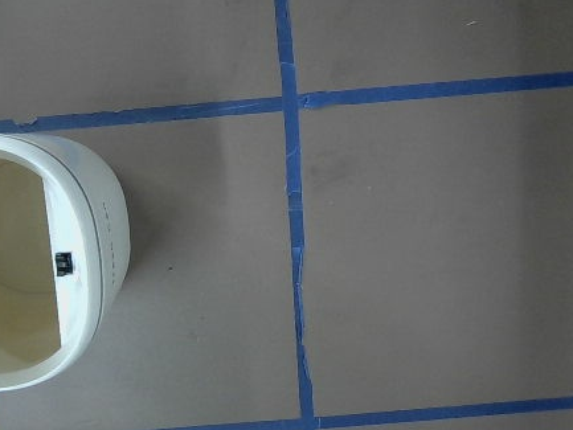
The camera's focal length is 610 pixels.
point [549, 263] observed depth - 45.7 centimetres
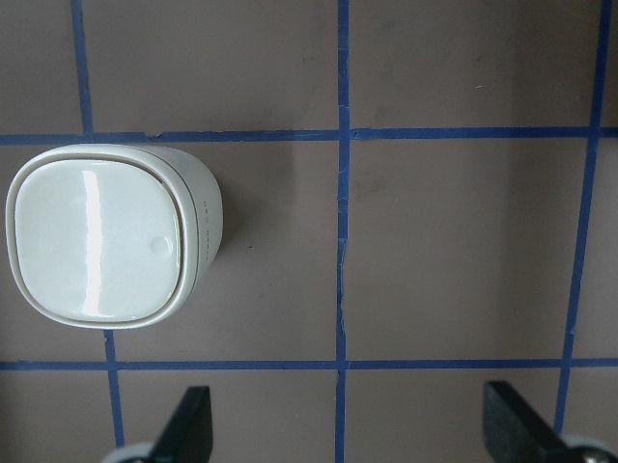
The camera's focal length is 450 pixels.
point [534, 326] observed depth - 46.6 centimetres
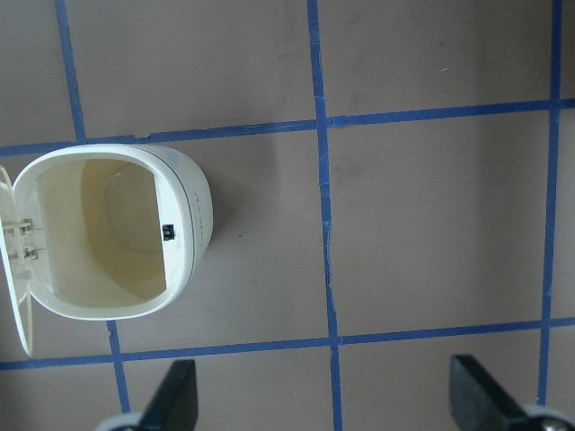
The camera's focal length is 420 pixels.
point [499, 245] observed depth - 44.8 centimetres
